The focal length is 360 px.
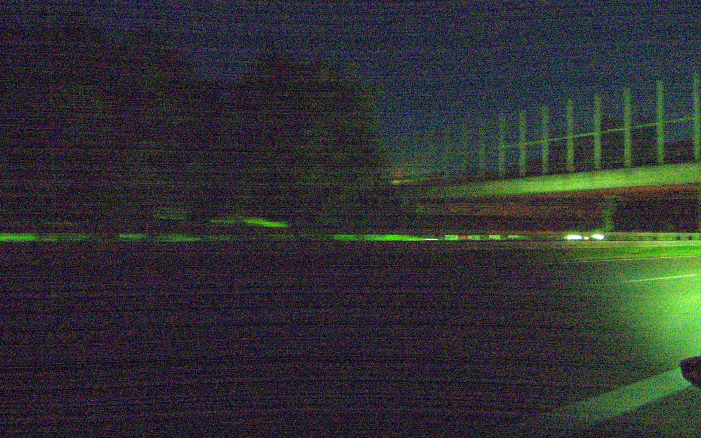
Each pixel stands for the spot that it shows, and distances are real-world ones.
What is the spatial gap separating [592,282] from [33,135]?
33.5 metres

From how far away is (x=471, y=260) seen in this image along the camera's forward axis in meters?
12.7

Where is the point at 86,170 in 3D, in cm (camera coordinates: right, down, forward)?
(-1797, -332, 2424)

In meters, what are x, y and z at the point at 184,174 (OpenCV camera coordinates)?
(-12.36, -3.33, 26.37)

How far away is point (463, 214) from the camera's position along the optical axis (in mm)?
47972

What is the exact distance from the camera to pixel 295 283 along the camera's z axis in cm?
786

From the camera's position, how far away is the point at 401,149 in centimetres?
4396

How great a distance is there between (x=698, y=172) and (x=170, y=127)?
121 feet

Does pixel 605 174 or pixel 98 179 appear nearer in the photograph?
pixel 98 179

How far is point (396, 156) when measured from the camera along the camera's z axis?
148 ft

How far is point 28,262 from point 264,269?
17.1 feet

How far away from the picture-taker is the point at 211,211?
30.4 m

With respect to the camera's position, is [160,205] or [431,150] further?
[431,150]

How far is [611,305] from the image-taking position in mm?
6465

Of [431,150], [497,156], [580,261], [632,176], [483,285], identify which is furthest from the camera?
[431,150]

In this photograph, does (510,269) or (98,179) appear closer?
(510,269)

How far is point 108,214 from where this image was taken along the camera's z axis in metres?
24.6

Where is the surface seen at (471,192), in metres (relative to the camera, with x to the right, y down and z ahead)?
(12.34, -2.94, 37.57)

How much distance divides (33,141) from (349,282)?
29642mm

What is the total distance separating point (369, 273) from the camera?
31.6 feet

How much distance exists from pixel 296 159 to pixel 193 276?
21.7m

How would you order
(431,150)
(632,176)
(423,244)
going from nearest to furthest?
(423,244) → (632,176) → (431,150)

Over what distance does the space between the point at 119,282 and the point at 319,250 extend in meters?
4.93
